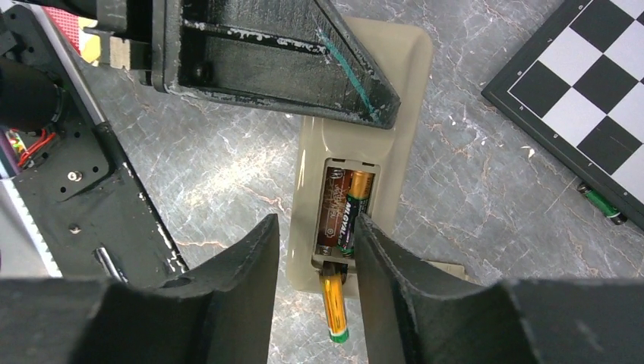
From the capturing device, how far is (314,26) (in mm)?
114

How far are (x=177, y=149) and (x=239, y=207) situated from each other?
85 millimetres

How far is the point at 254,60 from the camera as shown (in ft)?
0.387

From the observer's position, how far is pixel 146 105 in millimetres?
325

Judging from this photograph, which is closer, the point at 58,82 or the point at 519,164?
the point at 519,164

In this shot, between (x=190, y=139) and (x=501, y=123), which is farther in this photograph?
(x=190, y=139)

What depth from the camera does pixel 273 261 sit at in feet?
0.396

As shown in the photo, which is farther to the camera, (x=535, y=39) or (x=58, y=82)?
(x=58, y=82)

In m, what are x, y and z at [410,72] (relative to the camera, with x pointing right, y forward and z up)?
(0.035, 0.126, 0.043)

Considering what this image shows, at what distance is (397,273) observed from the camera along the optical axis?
8.1 centimetres

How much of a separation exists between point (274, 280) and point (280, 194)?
0.189 m

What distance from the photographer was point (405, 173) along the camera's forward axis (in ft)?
0.479

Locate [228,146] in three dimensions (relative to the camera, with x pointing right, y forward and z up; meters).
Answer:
(-0.088, 0.316, 0.035)

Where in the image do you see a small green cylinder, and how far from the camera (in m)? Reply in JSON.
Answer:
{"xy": [604, 205], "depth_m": 0.274}

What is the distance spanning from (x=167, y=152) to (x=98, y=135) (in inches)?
2.89

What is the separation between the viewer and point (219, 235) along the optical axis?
317 mm

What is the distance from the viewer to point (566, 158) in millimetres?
266

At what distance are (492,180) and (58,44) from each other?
446mm
